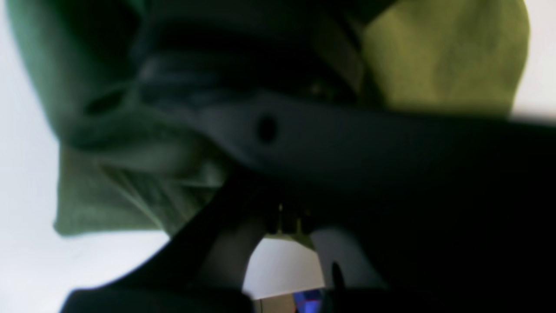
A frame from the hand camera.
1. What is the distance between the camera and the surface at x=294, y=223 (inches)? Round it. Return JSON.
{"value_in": 4}
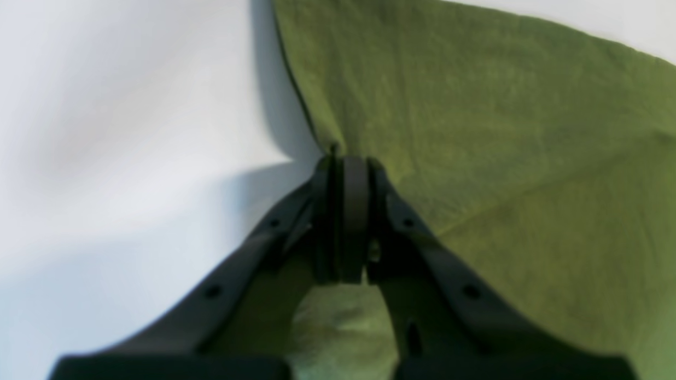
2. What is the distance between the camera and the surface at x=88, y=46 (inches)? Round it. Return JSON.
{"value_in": 5}
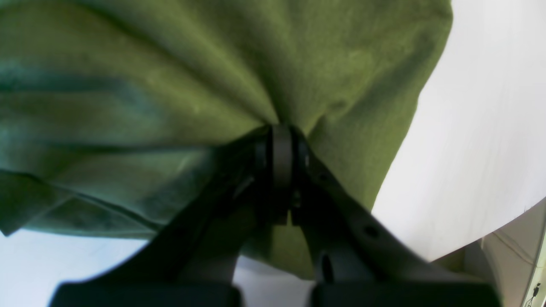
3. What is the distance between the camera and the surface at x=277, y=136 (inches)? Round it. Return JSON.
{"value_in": 4}
